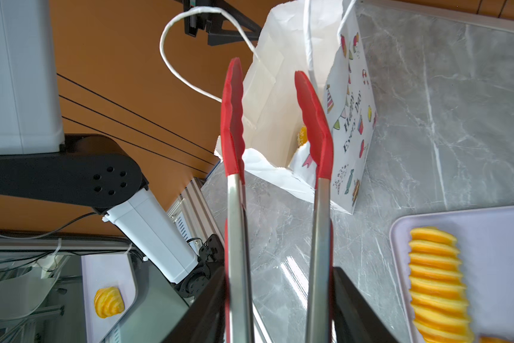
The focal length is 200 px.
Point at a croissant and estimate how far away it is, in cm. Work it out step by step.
Pixel: (108, 301)
Edges: (94, 306), (121, 297)
Span in pixels = sqrt((121 - 94)^2 + (306 - 297)^2) = 28 px
Physical span ≈ 8.6 cm
Depth = focal length * physical span / span in pixels = 200 * 8.6 / 28 = 61.4 cm
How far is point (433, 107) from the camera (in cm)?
38.9
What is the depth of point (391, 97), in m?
0.435
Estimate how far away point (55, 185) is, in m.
0.192
